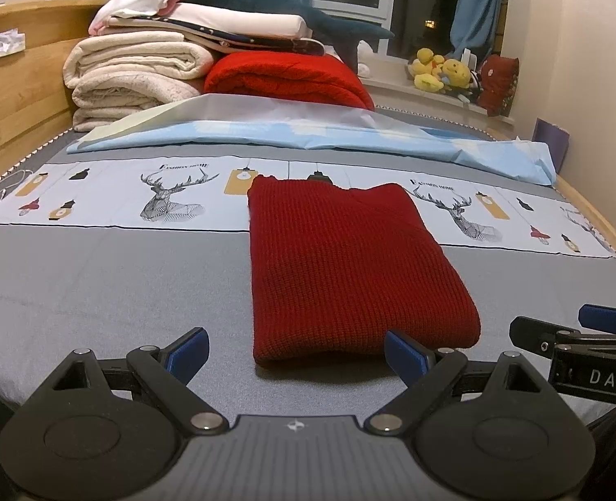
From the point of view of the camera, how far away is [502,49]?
1.312 metres

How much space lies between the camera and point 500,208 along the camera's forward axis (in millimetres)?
683

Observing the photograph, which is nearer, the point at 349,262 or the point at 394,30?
the point at 349,262

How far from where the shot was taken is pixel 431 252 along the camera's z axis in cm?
34.5

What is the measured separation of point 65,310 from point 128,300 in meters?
0.102

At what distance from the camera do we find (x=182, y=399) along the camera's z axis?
6.5 cm

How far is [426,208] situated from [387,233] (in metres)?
0.317

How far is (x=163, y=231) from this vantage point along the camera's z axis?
1.555 ft

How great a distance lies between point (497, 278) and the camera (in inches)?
18.18

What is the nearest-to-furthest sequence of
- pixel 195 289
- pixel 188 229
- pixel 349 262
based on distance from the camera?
pixel 349 262 < pixel 195 289 < pixel 188 229

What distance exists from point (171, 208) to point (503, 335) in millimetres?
598

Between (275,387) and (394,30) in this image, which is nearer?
(275,387)

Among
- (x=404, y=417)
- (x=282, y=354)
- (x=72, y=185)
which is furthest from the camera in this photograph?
(x=72, y=185)

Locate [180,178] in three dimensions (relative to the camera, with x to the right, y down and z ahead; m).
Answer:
(-0.282, -0.163, 0.627)

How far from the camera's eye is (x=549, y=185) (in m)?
0.919

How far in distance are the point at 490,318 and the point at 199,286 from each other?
0.418 m

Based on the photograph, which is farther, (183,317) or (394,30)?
(394,30)

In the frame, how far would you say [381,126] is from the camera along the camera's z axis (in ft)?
3.247

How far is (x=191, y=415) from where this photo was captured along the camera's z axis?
2.34 inches

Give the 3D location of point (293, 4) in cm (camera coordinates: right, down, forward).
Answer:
(-4.8, -93.7, 88.7)

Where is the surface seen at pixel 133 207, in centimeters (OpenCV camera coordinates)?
(-33.9, -8.6, 52.4)

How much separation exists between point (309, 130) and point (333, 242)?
0.667 meters

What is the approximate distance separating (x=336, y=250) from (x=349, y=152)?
585 mm
